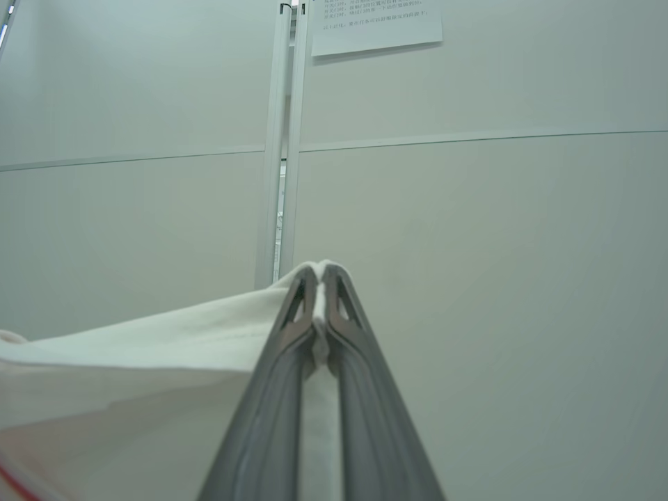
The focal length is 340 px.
**Question:** Please report the distance between the lens and the spot at pixel (380, 294). Reply in plain English.
**Answer:** Looks like 55.0 centimeters.

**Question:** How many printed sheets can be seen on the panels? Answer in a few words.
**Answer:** One sheet

**Question:** In three-dimensional space, how far apart are the printed paper notice @ (376, 24) and the spot at pixel (422, 136)? Reply in plain English.
**Answer:** About 24.8 centimeters, straight-line.

**Question:** Determine the distance from the spot at pixel (380, 294) to the spot at pixel (590, 110). Reply in plain English.
**Answer:** I'd say 43.9 centimeters.

**Question:** Which has the lower depth value, the spot at pixel (108, 155) or the spot at pixel (534, 290)? Reply in plain English.
**Answer:** The spot at pixel (534, 290) is closer to the camera.

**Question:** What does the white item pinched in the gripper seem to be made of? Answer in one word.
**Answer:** Fabric

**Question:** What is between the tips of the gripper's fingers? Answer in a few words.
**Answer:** A piece of white cloth

